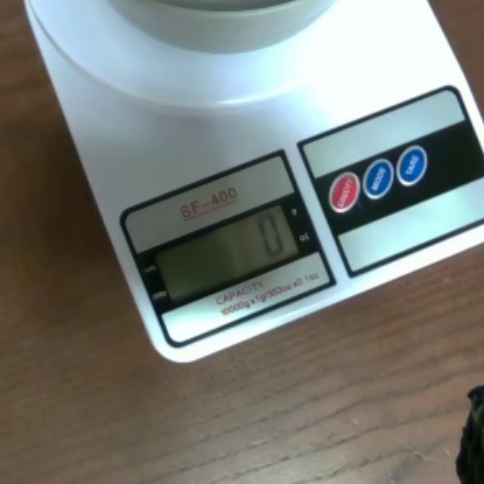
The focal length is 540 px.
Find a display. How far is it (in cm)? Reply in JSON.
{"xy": [231, 252], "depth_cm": 20.2}
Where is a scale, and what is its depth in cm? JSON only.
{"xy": [293, 168], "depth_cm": 20.4}
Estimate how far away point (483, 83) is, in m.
0.231
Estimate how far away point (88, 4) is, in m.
0.194
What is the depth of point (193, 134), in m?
0.203
